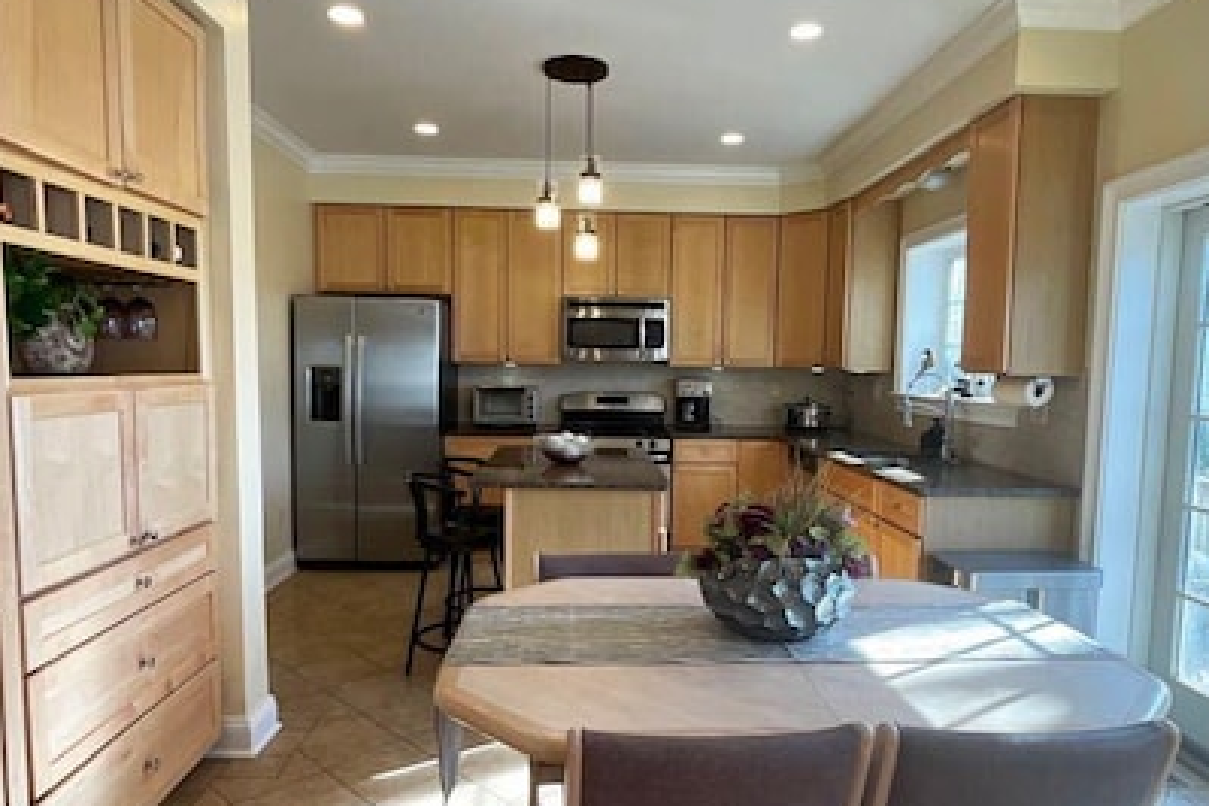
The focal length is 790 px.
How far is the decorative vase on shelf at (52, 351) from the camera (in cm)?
190.3
